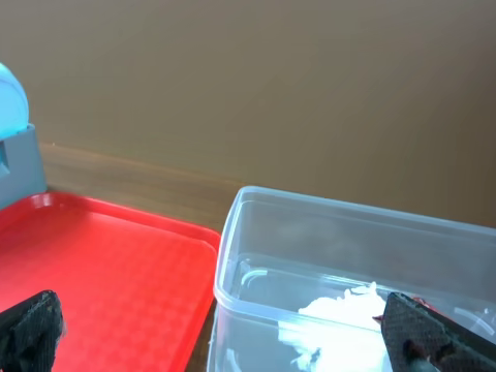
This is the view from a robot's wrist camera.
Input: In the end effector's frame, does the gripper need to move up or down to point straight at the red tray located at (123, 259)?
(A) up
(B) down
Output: B
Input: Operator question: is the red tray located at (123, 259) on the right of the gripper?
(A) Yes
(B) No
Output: B
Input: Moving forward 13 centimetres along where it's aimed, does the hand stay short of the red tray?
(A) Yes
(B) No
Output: A
